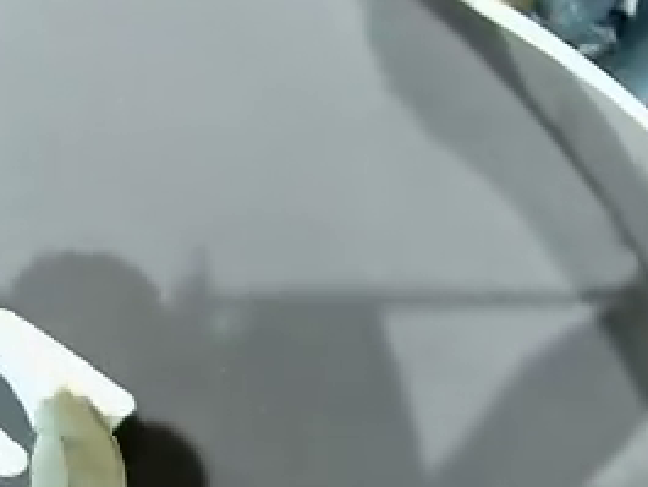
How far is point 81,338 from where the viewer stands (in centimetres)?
19.6

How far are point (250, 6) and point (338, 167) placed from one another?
112 mm

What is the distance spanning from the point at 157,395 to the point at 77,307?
52 mm

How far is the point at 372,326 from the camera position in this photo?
0.848 feet

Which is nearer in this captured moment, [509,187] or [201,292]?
[201,292]

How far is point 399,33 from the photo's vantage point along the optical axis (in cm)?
33.4

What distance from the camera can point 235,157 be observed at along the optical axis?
25.1cm

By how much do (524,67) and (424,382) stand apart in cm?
28.2

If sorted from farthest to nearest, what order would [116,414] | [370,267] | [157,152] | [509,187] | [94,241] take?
[509,187] → [370,267] → [157,152] → [94,241] → [116,414]

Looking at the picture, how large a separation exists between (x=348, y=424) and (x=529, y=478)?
5.55 inches

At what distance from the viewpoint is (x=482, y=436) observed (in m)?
0.274

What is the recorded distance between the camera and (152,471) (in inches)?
7.63

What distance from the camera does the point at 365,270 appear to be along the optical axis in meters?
0.265

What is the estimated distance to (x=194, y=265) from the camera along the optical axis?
227 millimetres

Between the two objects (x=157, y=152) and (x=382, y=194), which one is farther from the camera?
(x=382, y=194)

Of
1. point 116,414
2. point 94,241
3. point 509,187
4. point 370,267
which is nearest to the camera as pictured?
point 116,414

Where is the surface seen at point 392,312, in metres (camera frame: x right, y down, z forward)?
(0.036, 0.034, 0.266)

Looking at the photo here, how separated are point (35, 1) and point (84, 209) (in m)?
0.133

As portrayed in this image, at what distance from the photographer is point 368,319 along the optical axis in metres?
0.258

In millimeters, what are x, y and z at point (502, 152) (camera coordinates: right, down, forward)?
(126, -66, 343)

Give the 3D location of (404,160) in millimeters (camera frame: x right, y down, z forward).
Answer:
(48, -49, 298)

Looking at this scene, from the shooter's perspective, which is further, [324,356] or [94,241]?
[324,356]

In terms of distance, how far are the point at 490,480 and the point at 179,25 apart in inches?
12.02
